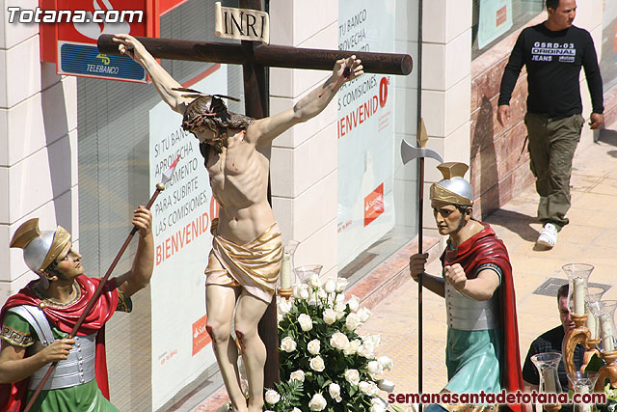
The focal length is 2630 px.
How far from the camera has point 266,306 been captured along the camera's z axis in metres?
13.1

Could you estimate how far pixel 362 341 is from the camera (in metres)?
15.6

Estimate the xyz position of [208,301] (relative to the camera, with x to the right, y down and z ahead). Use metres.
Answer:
(-0.49, 0.47, 12.98)

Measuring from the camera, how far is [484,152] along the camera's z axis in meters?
28.8

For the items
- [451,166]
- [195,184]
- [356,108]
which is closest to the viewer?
[451,166]

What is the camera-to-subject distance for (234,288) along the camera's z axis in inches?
512

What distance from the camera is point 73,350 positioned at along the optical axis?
13.6 metres

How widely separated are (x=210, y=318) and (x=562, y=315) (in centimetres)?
340

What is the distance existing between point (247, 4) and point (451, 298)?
132 inches

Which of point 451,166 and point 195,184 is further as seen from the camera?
point 195,184

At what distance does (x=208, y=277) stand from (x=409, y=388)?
7.83 m

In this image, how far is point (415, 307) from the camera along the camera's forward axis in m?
23.9

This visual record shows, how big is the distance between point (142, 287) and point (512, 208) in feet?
52.1

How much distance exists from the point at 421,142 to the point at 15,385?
8.18 feet

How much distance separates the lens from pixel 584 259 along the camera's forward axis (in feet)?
86.2

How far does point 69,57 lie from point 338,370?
8.40 feet

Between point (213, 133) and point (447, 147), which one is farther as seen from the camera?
point (447, 147)

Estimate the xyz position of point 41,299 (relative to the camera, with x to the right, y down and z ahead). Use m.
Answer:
(-1.36, 0.48, 13.38)

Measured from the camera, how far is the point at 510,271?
15312mm

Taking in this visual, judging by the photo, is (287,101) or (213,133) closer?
(213,133)

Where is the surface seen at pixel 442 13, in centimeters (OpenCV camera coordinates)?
(133, -190, 2592)

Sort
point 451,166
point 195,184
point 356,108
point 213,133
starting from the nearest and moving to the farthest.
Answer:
point 213,133, point 451,166, point 195,184, point 356,108

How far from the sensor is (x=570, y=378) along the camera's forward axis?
1407 cm
